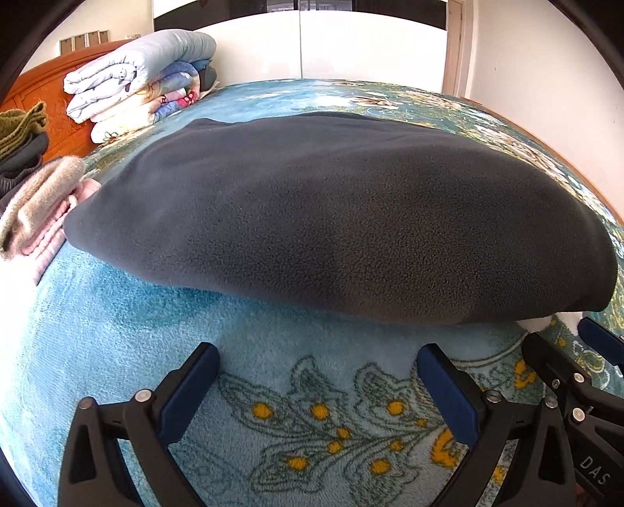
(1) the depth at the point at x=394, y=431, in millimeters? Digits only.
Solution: 80
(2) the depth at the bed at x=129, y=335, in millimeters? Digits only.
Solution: 109
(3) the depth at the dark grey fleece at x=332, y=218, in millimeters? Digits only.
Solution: 100
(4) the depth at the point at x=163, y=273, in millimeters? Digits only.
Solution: 106
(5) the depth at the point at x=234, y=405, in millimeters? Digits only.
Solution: 89
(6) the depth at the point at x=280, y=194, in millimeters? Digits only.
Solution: 109
